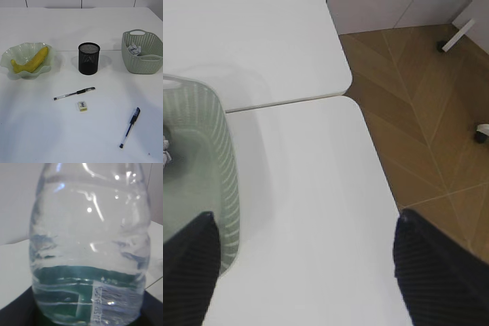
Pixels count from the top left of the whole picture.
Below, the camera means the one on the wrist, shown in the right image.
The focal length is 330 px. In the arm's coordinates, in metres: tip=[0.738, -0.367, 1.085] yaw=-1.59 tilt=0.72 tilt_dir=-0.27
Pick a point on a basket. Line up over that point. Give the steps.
Basket: at (227, 156)
Spot straight below the gripper: (248, 235)
Offset right in the image ≈ -0.030 m
Offset up in the image ≈ 0.085 m
Image right, in the arm's axes = (cos(yaw), sin(yaw)) = (cos(-1.59), sin(-1.59)) = (-0.019, -1.000)
Image up, in the arm's axes = (-sin(yaw), cos(yaw)) = (1.000, -0.019)
Move = offset right × image right + offset up × image up = -0.030 × (-0.019, -1.000) + 0.085 × (1.000, -0.019) = (0.086, 0.028) m
New position = tip + move = (0.738, -0.367) + (0.086, 0.028) = (0.824, -0.339) m
Length of the move = √(0.086² + 0.028²) = 0.090 m
Already lined up (within 0.02 m)? 0.090 ≥ 0.02, so no
